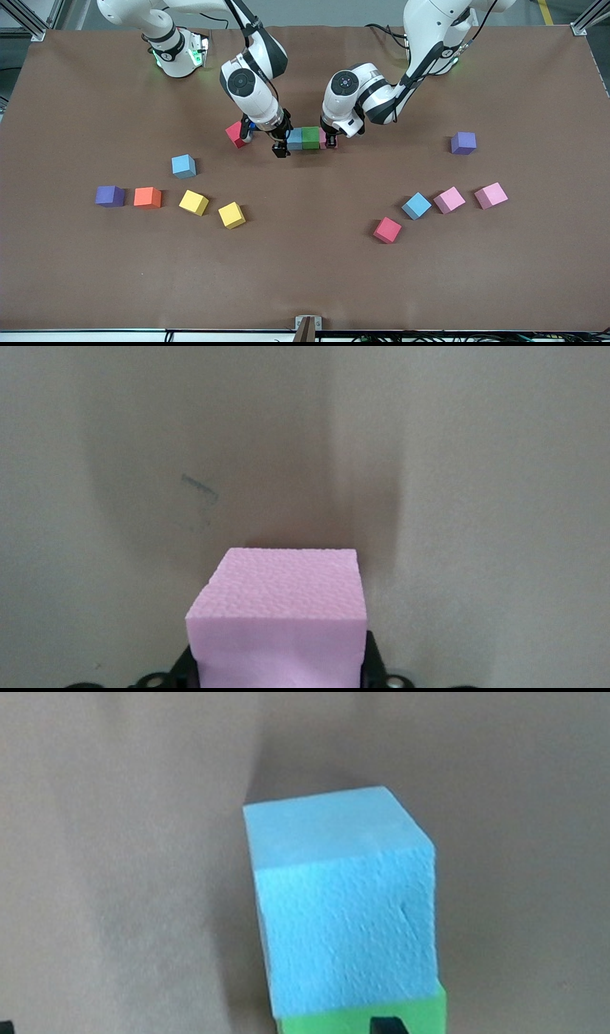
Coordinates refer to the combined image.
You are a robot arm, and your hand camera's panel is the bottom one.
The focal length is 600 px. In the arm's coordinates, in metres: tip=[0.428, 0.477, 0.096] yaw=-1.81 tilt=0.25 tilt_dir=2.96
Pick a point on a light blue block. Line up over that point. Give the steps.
Light blue block: pixel (342, 900)
Spot straight below the gripper: (201, 872)
Error right in the picture ~ 0.043 m
Error up in the picture ~ 0.028 m, ignoring height (the point only appears below the landing spot because of the viewpoint)
Picture right, in the arm's axes = (cos(yaw), sin(yaw)) = (cos(-1.81), sin(-1.81)) = (-0.237, -0.972)
Picture up, in the arm's axes = (-sin(yaw), cos(yaw)) = (0.972, -0.237)
Move = error right * picture right + error up * picture up = 0.043 * (-0.237, -0.972) + 0.028 * (0.972, -0.237) = (0.017, -0.048) m
New position = tip + move = (0.428, 0.477) + (0.017, -0.048) = (0.445, 0.429) m
Length of the move = sqrt(0.017**2 + (-0.048)**2) = 0.051 m
Lined up before the move (within 0.02 m)? 0.051 >= 0.02, so no
